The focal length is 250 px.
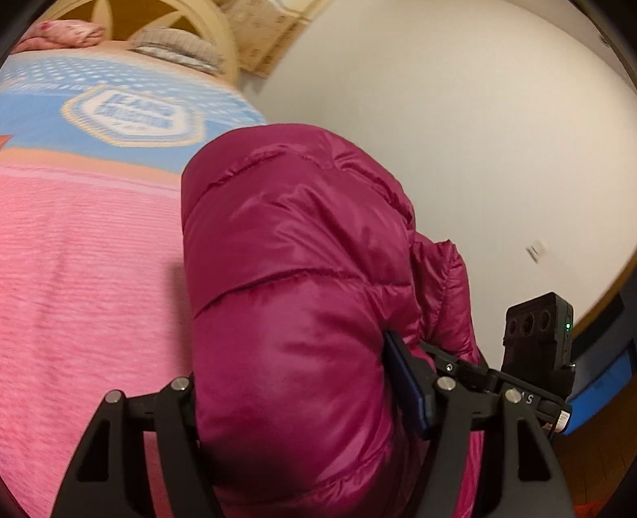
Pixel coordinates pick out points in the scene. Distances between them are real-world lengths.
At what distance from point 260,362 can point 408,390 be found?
0.179ft

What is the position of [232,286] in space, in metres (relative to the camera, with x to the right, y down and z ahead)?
(-0.029, 0.009, 0.081)

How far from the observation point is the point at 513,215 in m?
0.931

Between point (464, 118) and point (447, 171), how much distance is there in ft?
1.184

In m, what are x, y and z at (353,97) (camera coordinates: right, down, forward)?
(0.262, -1.178, 1.539)

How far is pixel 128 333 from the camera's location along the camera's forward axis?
13.1cm

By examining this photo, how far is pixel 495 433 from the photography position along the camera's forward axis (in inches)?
2.24

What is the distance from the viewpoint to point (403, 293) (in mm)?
108

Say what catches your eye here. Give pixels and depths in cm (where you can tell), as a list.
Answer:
- white wall (462, 155): 109.8 cm
- shiny magenta puffer jacket (295, 277): 8.3 cm
- pink striped blanket (83, 277)
- blue printed band (128, 114)

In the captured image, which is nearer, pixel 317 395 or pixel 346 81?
pixel 317 395

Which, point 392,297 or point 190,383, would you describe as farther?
point 392,297

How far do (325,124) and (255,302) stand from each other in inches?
75.91

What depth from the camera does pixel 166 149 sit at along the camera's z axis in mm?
322

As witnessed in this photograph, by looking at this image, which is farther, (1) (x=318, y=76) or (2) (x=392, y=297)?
(1) (x=318, y=76)

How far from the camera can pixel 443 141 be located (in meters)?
1.160

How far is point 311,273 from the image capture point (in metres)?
0.086

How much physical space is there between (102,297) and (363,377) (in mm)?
183

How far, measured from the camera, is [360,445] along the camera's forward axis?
0.066 metres
